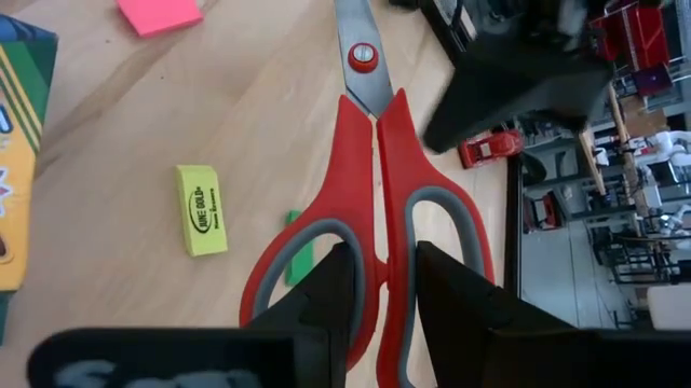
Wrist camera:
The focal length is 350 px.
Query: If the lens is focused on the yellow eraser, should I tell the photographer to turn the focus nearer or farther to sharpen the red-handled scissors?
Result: nearer
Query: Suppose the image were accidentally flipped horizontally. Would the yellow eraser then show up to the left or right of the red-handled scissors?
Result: right
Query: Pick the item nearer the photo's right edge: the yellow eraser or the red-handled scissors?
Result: the red-handled scissors
